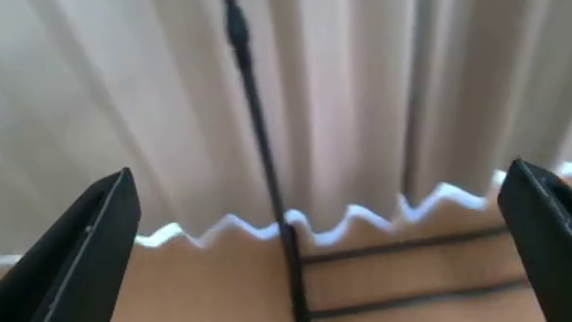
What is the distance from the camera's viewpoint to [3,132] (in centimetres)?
111.5

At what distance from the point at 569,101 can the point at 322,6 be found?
0.657 m

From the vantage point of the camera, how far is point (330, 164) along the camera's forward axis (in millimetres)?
1228

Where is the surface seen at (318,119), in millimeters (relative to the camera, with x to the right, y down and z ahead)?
(70, -87, 1091)

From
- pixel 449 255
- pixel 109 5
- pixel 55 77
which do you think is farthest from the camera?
pixel 449 255

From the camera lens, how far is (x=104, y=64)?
0.965m

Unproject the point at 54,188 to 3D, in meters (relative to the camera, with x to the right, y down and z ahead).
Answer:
(-0.600, 0.072, 1.288)

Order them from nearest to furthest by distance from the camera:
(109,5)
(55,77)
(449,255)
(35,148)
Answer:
1. (109,5)
2. (55,77)
3. (35,148)
4. (449,255)

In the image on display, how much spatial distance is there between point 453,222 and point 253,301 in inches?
23.83

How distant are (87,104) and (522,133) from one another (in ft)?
3.508

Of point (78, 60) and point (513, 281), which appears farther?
point (513, 281)

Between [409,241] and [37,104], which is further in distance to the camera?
[409,241]

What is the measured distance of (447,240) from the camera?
1364 millimetres

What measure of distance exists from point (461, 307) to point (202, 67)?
85.9 cm

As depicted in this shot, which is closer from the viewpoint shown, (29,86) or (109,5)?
(109,5)

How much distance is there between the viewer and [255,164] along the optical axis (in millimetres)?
1229

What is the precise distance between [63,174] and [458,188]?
1.069 m

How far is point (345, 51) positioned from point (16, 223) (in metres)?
1.019

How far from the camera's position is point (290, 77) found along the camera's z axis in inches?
40.33

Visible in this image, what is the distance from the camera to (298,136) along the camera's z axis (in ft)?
3.788

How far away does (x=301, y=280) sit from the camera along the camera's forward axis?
1.335 m

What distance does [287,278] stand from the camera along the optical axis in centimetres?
136.3

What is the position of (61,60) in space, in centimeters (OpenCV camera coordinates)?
(-43.3, -19.3, 98.2)
